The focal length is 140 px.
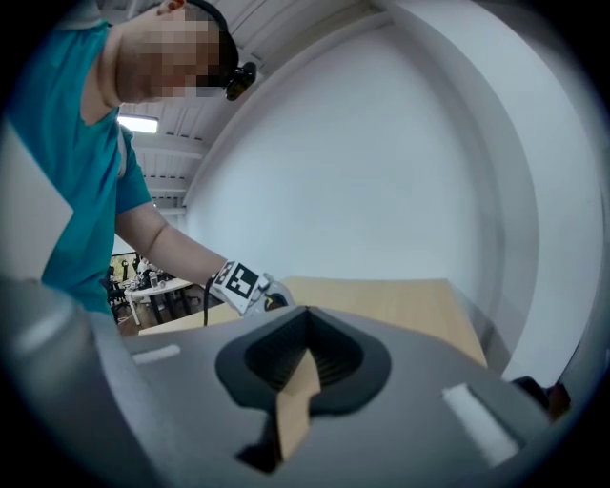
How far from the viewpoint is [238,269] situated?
0.253 m

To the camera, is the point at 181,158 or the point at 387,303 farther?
the point at 181,158

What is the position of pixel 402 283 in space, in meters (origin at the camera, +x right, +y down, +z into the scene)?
(0.474, 0.209, 0.606)

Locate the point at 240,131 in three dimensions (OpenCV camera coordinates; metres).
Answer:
(-0.707, -1.210, 1.290)

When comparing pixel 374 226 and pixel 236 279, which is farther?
pixel 374 226

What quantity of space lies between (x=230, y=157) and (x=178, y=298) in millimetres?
2904

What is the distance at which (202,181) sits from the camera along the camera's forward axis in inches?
86.96

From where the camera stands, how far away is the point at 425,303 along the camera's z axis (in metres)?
0.423

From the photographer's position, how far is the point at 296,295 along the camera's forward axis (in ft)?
2.271

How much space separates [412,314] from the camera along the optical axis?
1.297 feet

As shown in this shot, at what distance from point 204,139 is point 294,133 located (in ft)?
6.719

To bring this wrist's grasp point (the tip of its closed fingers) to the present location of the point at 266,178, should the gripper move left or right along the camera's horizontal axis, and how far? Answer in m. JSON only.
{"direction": "left", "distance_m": 0.310}

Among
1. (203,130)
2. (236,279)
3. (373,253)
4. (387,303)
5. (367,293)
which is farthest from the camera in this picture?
(203,130)

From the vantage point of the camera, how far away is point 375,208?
66.7 centimetres

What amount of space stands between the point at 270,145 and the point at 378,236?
1071mm

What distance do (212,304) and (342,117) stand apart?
125.10 inches

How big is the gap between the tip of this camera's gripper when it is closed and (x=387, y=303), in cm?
54.5

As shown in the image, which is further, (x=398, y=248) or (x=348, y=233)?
(x=348, y=233)

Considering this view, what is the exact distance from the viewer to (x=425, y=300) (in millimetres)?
436

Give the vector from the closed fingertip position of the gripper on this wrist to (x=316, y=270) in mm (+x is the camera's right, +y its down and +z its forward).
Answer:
(87, 143, 831)

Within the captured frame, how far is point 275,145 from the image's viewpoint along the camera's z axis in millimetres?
1008

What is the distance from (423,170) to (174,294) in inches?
154.12

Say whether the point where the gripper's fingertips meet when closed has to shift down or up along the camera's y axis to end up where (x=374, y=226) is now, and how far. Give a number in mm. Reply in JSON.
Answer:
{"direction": "up", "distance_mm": 124}

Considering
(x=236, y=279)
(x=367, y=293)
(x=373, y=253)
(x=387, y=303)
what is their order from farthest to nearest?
(x=373, y=253) → (x=367, y=293) → (x=387, y=303) → (x=236, y=279)

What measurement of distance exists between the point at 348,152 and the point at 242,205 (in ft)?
3.693

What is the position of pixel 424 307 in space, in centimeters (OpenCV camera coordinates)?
(43.2, 24.2, 40.4)

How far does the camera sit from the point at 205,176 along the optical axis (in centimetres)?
209.2
